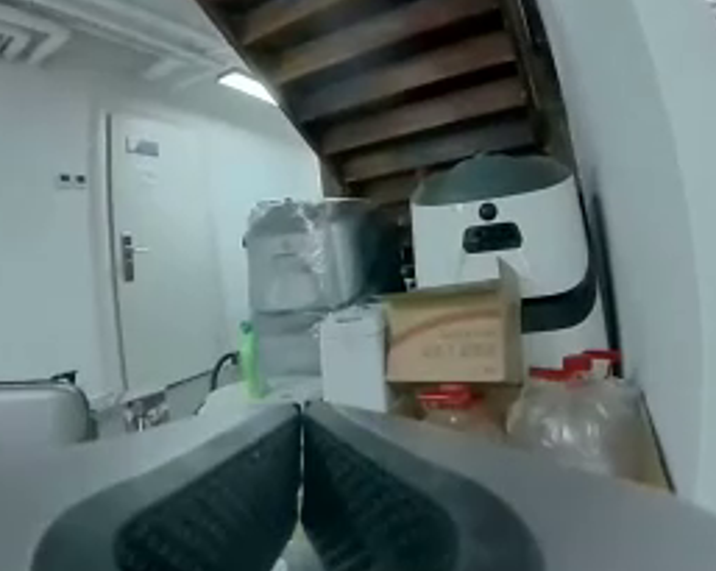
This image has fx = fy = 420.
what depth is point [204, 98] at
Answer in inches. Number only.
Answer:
123.2
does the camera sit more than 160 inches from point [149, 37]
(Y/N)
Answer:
N.
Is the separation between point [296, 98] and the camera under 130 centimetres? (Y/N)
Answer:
N.
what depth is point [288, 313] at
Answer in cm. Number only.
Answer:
161.1
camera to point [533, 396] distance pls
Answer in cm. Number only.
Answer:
90.8
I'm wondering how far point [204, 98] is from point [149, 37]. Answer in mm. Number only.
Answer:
1083
